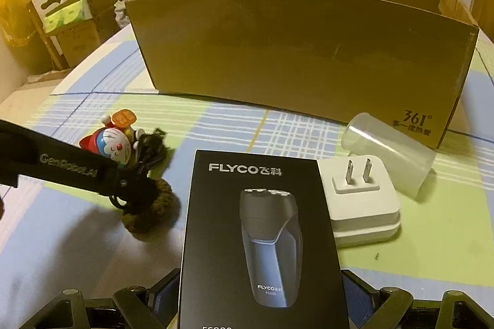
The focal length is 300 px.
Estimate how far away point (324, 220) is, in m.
0.141
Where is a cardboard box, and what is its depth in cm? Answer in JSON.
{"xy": [332, 38], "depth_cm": 19.8}
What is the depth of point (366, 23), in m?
0.175
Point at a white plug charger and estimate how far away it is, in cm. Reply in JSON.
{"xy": [362, 200], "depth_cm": 18.3}
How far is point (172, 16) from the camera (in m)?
0.232
